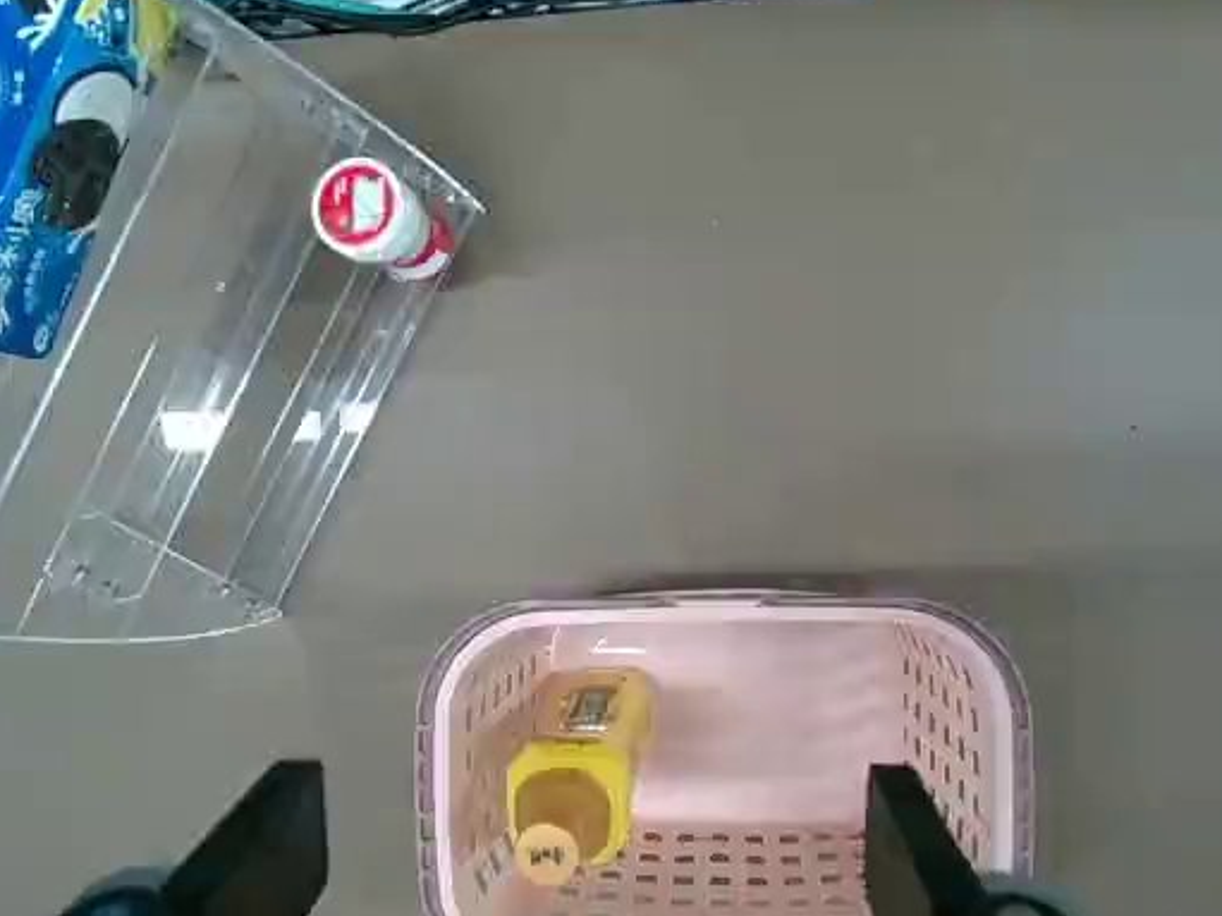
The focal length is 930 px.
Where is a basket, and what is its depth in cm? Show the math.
Pixel: (981, 706)
Opposite edges: (417, 794), (1031, 794)
Span in pixels = 1031 - 417 = 614 px
Actual span ~ 29.9 cm
Depth = focal length * actual span / span in pixels = 930 * 29.9 / 614 = 45.3 cm
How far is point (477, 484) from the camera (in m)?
0.634
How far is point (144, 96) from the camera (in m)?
0.423
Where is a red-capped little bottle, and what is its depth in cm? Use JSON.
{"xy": [371, 216], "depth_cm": 50.7}
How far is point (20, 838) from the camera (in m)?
0.664
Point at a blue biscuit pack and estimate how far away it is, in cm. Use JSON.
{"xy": [13, 130], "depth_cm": 37.8}
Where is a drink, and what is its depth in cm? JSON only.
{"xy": [570, 764], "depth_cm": 45.3}
